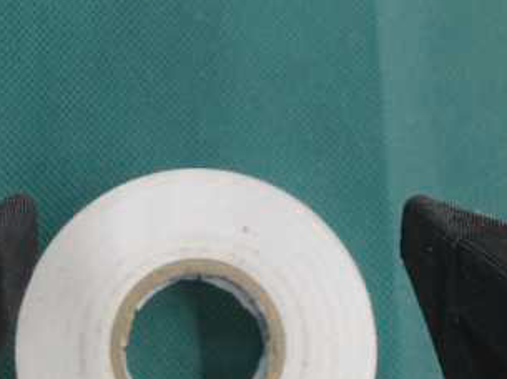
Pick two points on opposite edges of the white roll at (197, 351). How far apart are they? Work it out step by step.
Real size ≈ 7.5 cm
Edges: (15, 351), (374, 351)
Apparent size = 374 − 15 = 359 px
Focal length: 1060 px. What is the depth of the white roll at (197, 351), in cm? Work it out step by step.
Depth = focal length × real size ÷ apparent size = 1060 × 7.5 ÷ 359 = 22.1 cm
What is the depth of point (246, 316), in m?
0.240
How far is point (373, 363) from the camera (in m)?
0.222
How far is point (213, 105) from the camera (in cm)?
24.9
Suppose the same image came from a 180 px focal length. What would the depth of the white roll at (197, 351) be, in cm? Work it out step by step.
Depth = focal length × real size ÷ apparent size = 180 × 7.5 ÷ 359 = 3.8 cm
